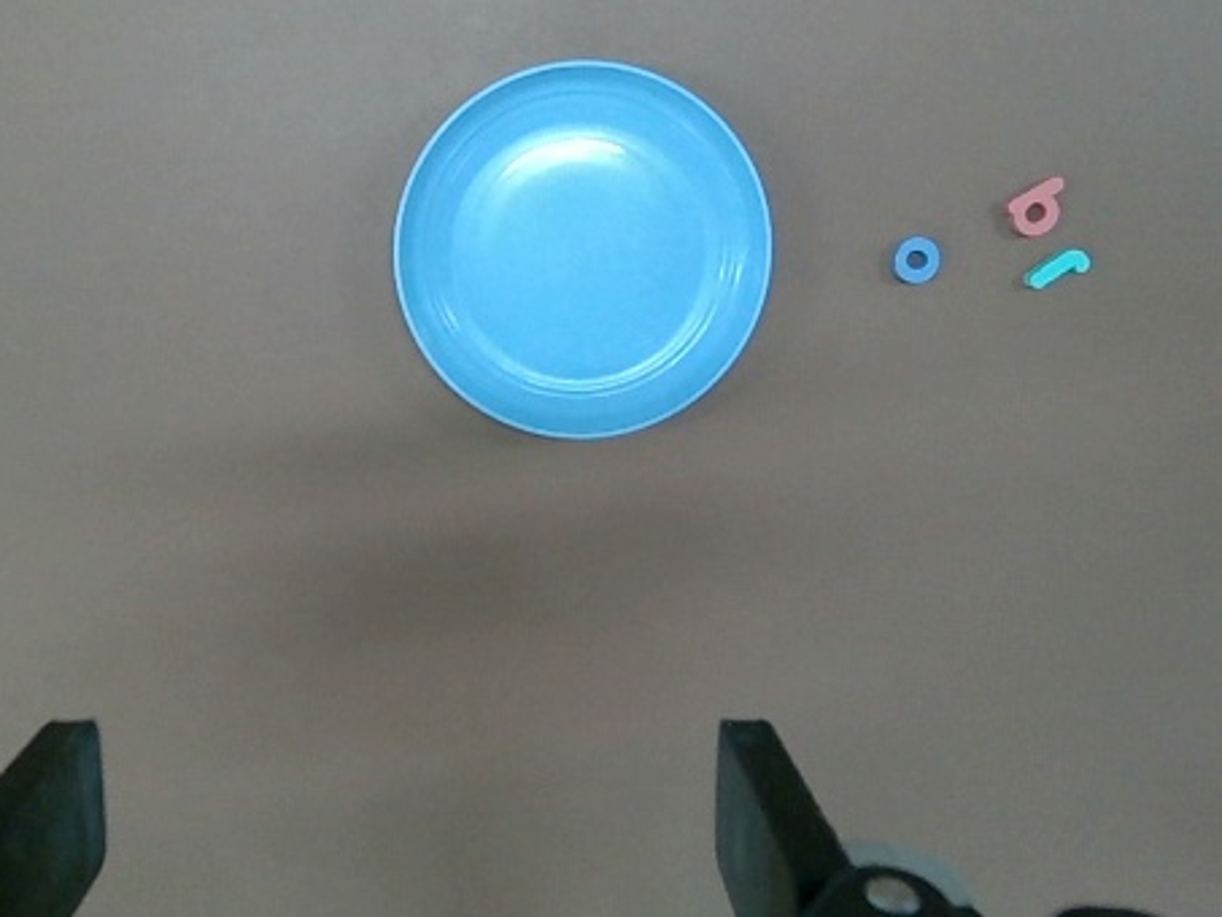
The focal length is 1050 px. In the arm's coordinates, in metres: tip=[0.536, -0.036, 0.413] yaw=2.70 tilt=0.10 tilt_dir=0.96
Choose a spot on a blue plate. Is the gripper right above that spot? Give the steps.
Blue plate: pixel (581, 254)
Where the gripper would land: (471, 321)
Gap right in the image ≈ 0.060 m
Gap up in the image ≈ 0.035 m
Image right, in the arm's axes = (cos(yaw), sin(yaw)) = (cos(2.70), sin(2.70)) = (-0.904, 0.427)
Image up, in the arm's axes = (-sin(yaw), cos(yaw)) = (-0.427, -0.904)
Move = gap right × image right + gap up × image up = 0.060 × (-0.904, 0.427) + 0.035 × (-0.427, -0.904) = (-0.069, -0.006) m
Goal = tip + move = (0.536, -0.036) + (-0.069, -0.006) = (0.467, -0.042) m
Distance to move = √((-0.069)² + (-0.006)²) = 0.069 m
Lined up (within 0.02 m)? 0.069 ≥ 0.02, so no
